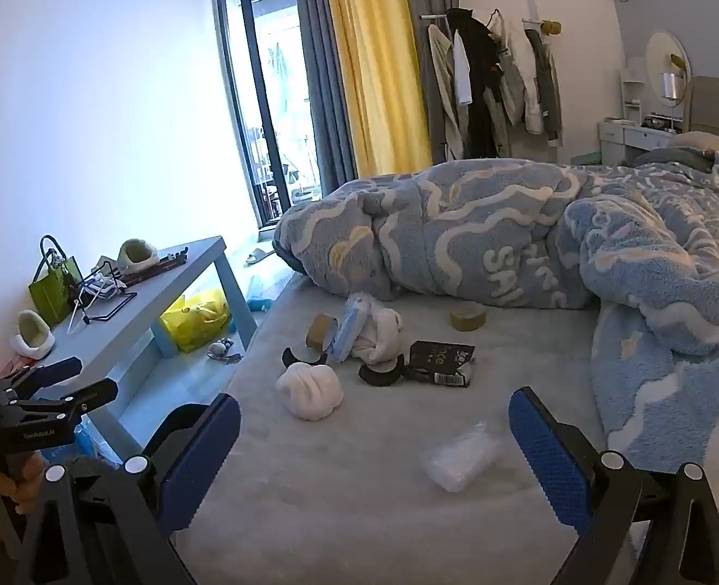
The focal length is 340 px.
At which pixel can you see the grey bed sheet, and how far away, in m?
[364, 505], 0.218 m

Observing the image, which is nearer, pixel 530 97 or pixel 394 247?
pixel 394 247

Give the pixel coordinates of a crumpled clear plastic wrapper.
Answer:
(458, 461)

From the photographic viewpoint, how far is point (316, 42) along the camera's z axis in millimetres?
1600

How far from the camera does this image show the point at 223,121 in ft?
6.566

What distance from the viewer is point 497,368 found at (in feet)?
1.098

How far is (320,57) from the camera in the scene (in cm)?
165.2

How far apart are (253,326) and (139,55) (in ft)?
4.912

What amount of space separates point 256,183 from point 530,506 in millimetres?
2623

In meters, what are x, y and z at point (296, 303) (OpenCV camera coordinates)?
(-0.103, 0.018, 0.537)

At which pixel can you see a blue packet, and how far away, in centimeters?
(348, 329), 36.7 centimeters

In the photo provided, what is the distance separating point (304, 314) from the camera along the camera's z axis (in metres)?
0.500

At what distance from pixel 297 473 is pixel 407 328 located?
250 mm

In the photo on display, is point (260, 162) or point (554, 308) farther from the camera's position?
point (260, 162)

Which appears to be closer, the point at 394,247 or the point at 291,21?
the point at 394,247

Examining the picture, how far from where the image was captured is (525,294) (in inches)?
16.84

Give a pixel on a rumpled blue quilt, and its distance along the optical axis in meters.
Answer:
[564,233], 0.400 meters

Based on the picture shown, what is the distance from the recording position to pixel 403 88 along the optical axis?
1.728 metres

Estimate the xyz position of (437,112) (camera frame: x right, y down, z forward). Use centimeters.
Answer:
(42.4, -99.3, 161.8)

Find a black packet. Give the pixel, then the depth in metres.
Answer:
(440,362), 0.339 metres

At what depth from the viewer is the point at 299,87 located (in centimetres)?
210.0

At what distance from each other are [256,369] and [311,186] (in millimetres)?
2294

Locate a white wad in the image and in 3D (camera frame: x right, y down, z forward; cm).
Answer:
(311,392), at (-4.5, 9.1, 29.6)
